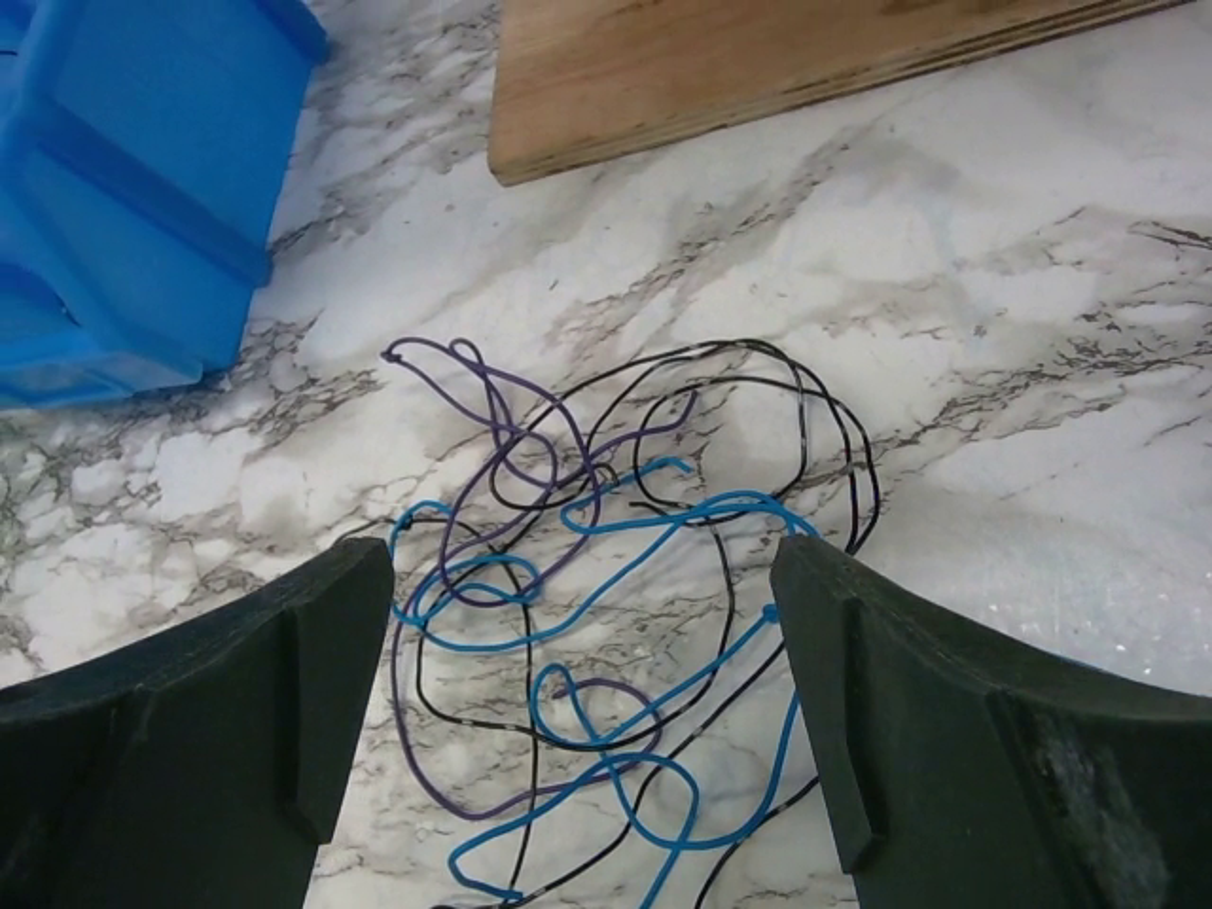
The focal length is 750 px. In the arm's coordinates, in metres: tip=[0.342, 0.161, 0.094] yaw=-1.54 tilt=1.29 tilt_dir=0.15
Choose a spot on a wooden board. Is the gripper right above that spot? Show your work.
Wooden board: at (603, 80)
Going straight down, the gripper lands at: (699, 622)
Error right in the picture ~ -0.020 m
Error up in the picture ~ 0.204 m
Picture right, in the arm's axes = (cos(yaw), sin(yaw)) = (cos(-1.54), sin(-1.54)) = (0.031, -1.000)
Picture up, in the arm's axes = (-sin(yaw), cos(yaw)) = (1.000, 0.031)
Move = error right * picture right + error up * picture up = -0.020 * (0.031, -1.000) + 0.204 * (1.000, 0.031) = (0.203, 0.026) m
Target = tip + move = (0.342, 0.161) + (0.203, 0.026) = (0.545, 0.187) m
Distance to move = sqrt(0.203**2 + 0.026**2) = 0.205 m
Lined up (within 0.02 m)? 0.205 >= 0.02, so no
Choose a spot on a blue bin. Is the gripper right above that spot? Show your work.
Blue bin: at (148, 112)
Going straight down, the gripper lands at: (699, 622)
Error right in the picture ~ -0.192 m
Error up in the picture ~ 0.204 m
Picture right, in the arm's axes = (cos(yaw), sin(yaw)) = (cos(-1.54), sin(-1.54)) = (0.031, -1.000)
Picture up, in the arm's axes = (-sin(yaw), cos(yaw)) = (1.000, 0.031)
Move = error right * picture right + error up * picture up = -0.192 * (0.031, -1.000) + 0.204 * (1.000, 0.031) = (0.198, 0.198) m
Target = tip + move = (0.342, 0.161) + (0.198, 0.198) = (0.540, 0.359) m
Distance to move = sqrt(0.198**2 + 0.198**2) = 0.280 m
Lined up (within 0.02 m)? 0.280 >= 0.02, so no
